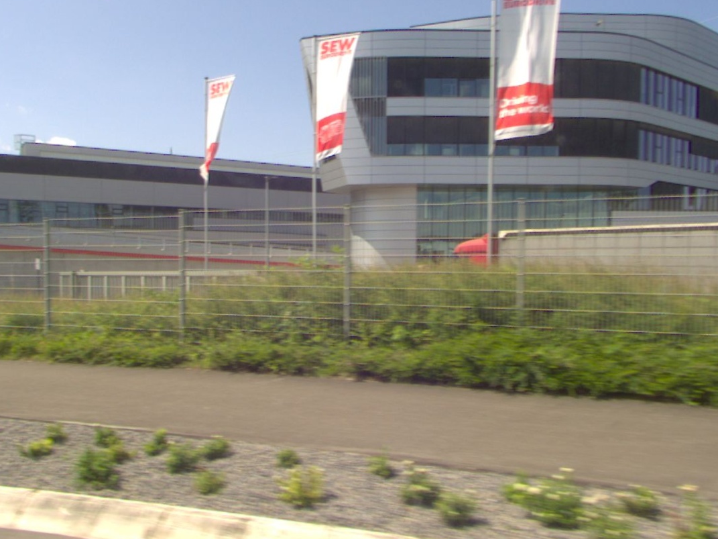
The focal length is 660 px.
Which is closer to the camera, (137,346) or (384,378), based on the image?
(384,378)

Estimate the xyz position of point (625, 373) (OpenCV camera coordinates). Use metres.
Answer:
(2.70, 1.03, 6.97)

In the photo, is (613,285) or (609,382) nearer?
(609,382)

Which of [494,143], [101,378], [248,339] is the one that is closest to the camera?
[101,378]

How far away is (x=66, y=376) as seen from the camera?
26.9ft

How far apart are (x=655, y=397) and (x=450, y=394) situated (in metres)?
1.99

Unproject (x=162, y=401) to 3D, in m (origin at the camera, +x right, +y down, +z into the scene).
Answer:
(-2.07, 1.34, 6.74)

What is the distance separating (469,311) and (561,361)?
4.53 feet

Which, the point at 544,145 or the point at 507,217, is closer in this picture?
the point at 507,217

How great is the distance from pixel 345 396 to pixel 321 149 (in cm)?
1650

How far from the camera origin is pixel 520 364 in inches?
284

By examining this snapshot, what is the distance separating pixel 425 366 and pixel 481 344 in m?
0.68

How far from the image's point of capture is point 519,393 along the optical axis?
23.4 ft

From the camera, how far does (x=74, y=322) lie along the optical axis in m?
10.9

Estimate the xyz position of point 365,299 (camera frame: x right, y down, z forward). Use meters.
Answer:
(0.08, 0.40, 8.98)

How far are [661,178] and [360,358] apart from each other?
5131cm

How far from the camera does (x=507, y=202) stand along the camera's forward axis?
25.5 ft

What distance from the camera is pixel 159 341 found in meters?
9.30

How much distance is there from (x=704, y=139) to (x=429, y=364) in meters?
59.2

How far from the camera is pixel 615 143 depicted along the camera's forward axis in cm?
5020

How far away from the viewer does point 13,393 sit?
7231 mm

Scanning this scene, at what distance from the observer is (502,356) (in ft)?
24.0

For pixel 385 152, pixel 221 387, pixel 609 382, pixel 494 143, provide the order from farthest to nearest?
1. pixel 385 152
2. pixel 494 143
3. pixel 221 387
4. pixel 609 382
